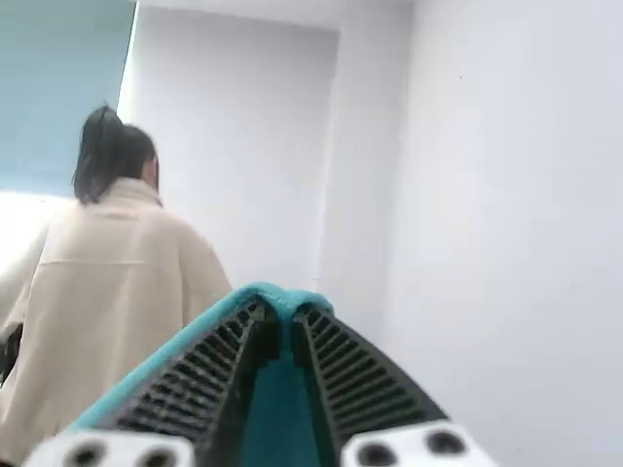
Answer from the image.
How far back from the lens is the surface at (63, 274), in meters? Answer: 0.803m
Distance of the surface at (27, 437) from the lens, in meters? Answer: 0.743m
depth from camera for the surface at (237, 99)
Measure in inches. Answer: 63.4in
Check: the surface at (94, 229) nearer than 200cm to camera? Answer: yes
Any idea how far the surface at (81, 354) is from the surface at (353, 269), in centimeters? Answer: 82.9cm
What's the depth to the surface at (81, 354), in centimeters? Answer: 78.8cm
